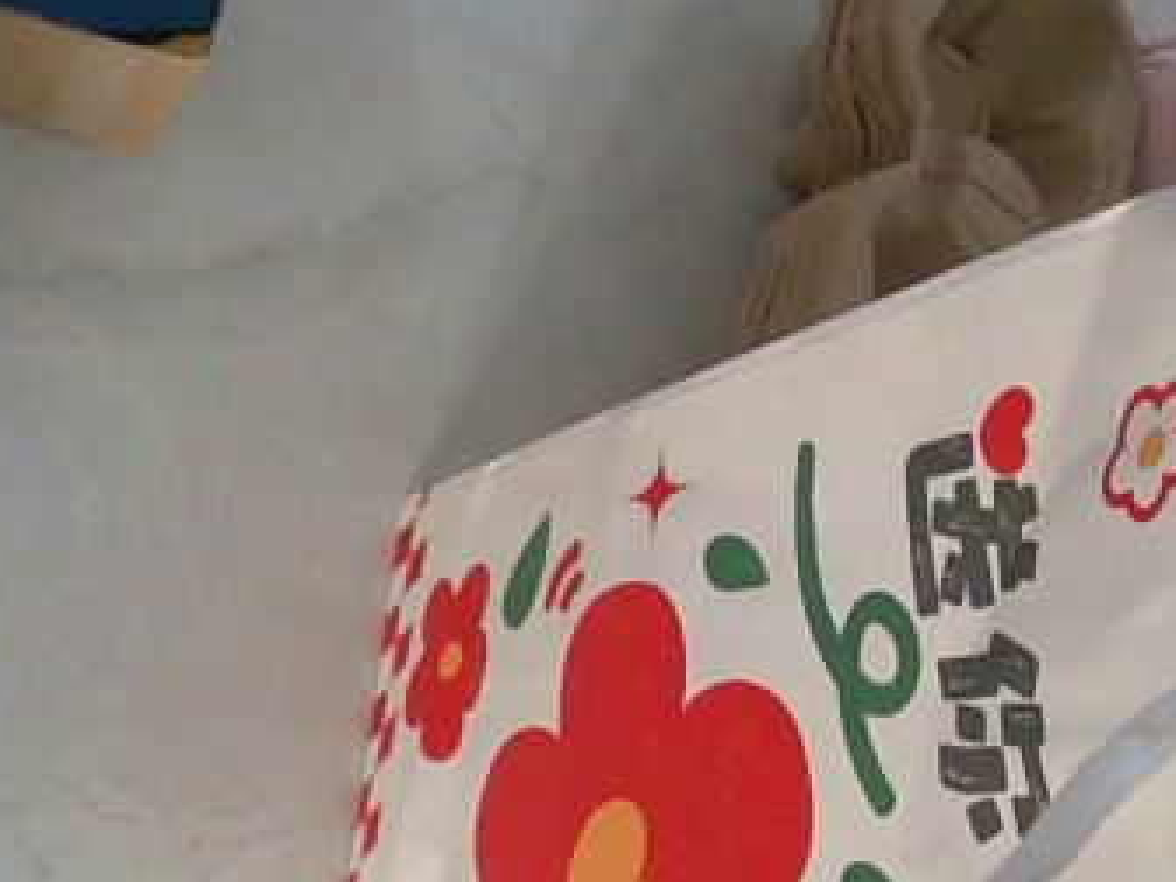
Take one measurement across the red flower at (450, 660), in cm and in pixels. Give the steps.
Physical span ~ 4.5 cm
Endpoints: (429, 757), (470, 573)
Span in pixels = sqrt((470 - 429)**2 + (757 - 573)**2) = 189 px
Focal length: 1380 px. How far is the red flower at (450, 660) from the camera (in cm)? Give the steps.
Distance = focal length * physical span / span in pixels = 1380 * 4.5 / 189 = 32.9 cm
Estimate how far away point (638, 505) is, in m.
0.27
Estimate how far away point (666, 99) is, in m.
0.45
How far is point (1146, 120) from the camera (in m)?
0.46
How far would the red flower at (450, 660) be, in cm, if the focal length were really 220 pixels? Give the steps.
Distance = focal length * physical span / span in pixels = 220 * 4.5 / 189 = 5.2 cm
